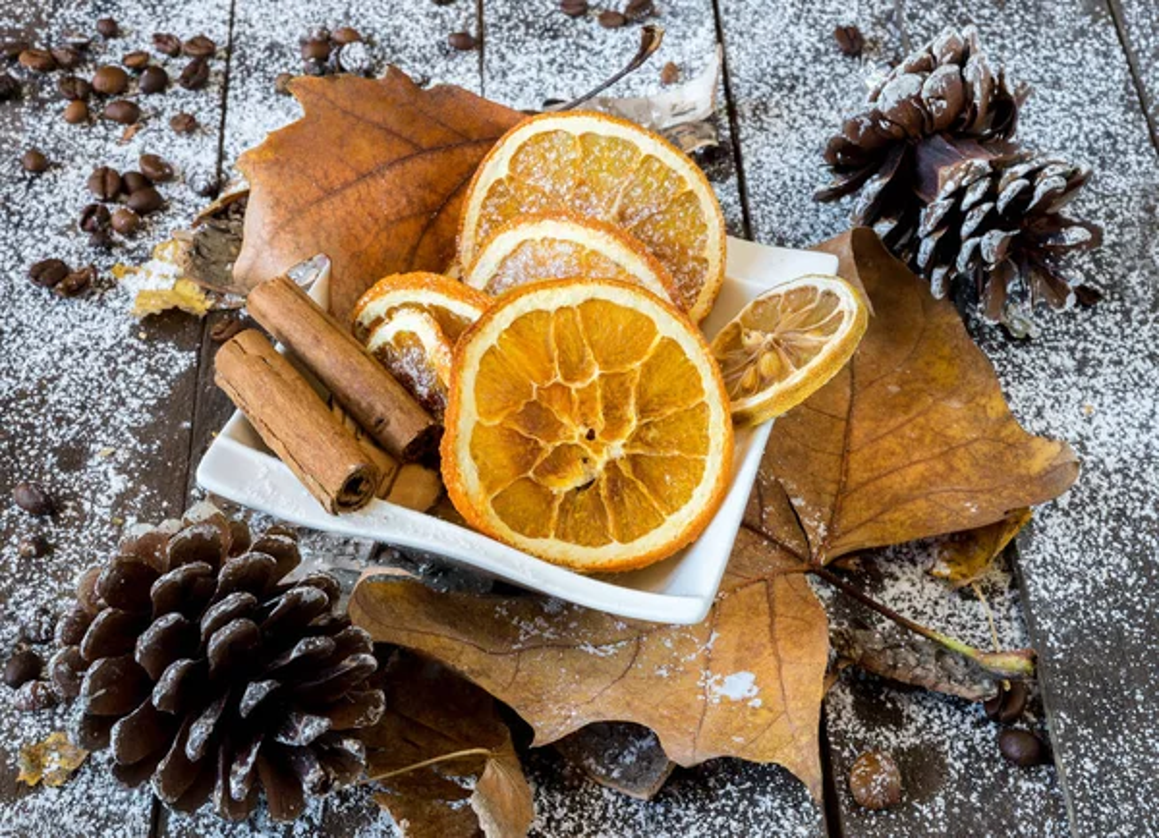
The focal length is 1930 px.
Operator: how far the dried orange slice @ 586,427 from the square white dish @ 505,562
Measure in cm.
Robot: approximately 4.0 centimetres
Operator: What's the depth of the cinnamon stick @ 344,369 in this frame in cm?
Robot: approximately 49.3 centimetres
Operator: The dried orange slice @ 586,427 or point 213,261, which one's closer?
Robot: the dried orange slice @ 586,427
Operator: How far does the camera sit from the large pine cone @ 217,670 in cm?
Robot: approximately 46.2 centimetres
